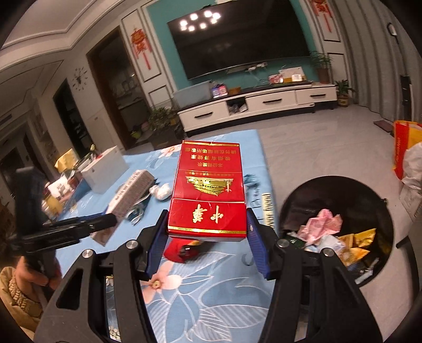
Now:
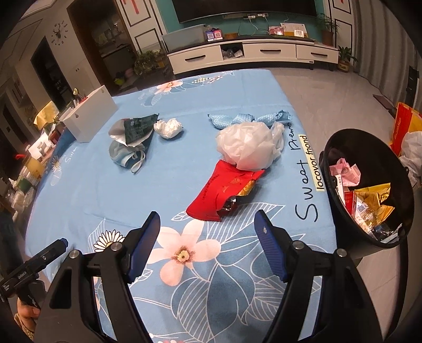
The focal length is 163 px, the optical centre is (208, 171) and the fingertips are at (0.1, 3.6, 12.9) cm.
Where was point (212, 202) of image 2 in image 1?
[175, 248]
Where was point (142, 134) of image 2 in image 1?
[142, 196]
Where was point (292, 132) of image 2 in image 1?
[257, 192]
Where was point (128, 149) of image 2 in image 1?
[130, 206]
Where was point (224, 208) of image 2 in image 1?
[183, 253]
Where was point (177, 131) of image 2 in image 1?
[168, 194]
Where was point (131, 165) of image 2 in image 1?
[131, 218]
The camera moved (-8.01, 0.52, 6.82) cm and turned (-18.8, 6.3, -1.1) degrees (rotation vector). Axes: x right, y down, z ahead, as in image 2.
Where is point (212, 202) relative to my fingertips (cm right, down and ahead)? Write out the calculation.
Match in image 1: (175, 248)
Lens distortion: too large to triangulate
Estimated depth ≈ 16.8 cm
Right of the camera = (x - centre x) * depth / focal length = (212 - 208) * 16.8 / 163 = 0.4 cm
Down from the camera = (y - centre y) * depth / focal length = (202 - 171) * 16.8 / 163 = 3.2 cm
From the fingertips = (right, down, depth) - fingertips = (0.4, 3.2, 16.8) - (0.1, 3.6, 12.9) = (0.3, -0.4, 3.9) cm
Between the fingers? no
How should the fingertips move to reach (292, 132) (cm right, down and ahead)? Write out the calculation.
Match in image 1: (257, 192)
Lens distortion: too large to triangulate
Estimated depth ≈ 24.5 cm
Right of the camera ≈ 14.1 cm
Down from the camera ≈ -6.6 cm
From the fingertips = (right, down, depth) - fingertips = (14.1, -6.6, 24.5) - (0.1, 3.6, 12.9) = (14.0, -10.2, 11.6) cm
Between the fingers? no
